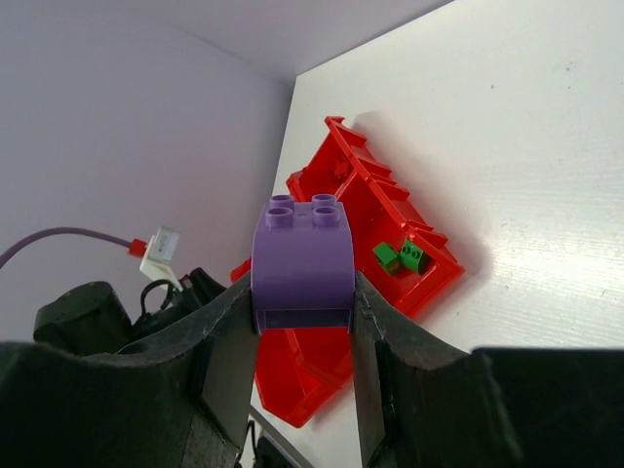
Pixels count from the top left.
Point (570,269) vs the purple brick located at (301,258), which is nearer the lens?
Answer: the purple brick located at (301,258)
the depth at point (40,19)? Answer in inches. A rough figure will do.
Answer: 25 inches
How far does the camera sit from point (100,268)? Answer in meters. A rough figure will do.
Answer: 0.70 meters
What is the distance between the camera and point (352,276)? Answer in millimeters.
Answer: 123 millimeters
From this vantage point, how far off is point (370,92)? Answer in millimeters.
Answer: 634 millimeters
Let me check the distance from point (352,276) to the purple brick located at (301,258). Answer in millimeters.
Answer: 17 millimeters
